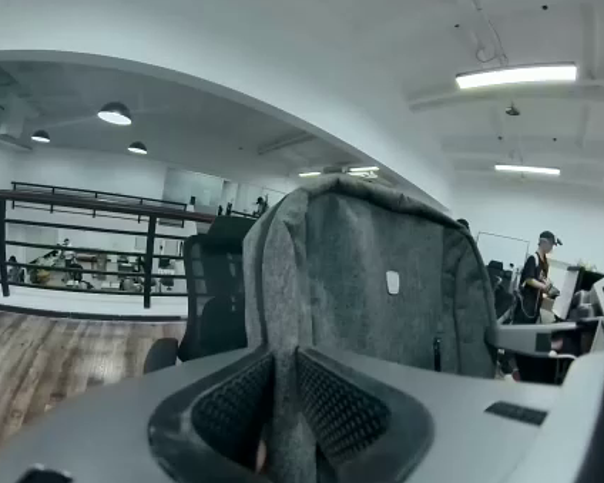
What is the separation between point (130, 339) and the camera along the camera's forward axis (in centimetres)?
121.4

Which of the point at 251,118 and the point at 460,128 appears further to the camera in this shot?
the point at 251,118

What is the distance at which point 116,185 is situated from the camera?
15.647ft

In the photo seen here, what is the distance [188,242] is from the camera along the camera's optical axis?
0.863 metres

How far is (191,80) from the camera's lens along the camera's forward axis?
4.631ft

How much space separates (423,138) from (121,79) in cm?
575.5

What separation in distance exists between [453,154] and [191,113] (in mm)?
5969

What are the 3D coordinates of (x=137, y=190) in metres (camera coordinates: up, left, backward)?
(1.503, 4.777, -5.163)

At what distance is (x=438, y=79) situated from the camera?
2.242m

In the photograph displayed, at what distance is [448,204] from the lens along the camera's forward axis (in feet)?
14.555

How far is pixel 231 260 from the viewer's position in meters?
0.940

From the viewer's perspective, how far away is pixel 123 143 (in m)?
4.405

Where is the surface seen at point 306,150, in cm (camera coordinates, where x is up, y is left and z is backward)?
(255.0, -16.4, -573.6)

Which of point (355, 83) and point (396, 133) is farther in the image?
point (396, 133)

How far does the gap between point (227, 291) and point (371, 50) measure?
2.973 meters

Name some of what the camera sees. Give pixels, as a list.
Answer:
- railing (54, 225)
- bag (376, 285)

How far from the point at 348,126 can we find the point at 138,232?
2.500 meters

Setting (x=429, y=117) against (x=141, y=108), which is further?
(x=141, y=108)
